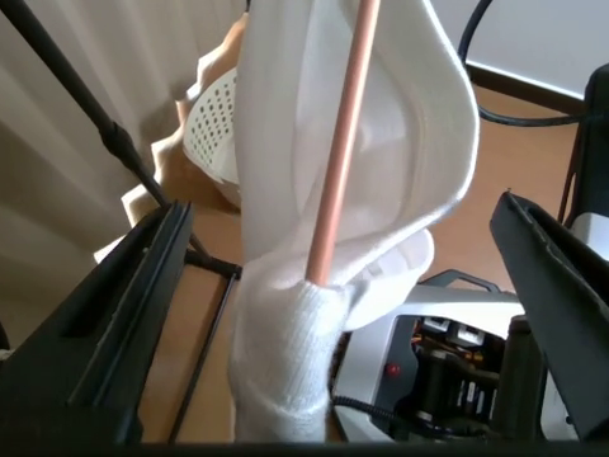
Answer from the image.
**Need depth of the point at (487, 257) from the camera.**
1360 mm, roughly.

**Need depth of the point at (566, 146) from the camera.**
1487 mm, roughly.

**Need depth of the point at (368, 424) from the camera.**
967 mm, roughly.

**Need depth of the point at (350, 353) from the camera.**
1017 mm, roughly.

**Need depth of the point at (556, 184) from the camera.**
1439 mm, roughly.

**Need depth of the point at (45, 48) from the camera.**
378 mm, roughly.

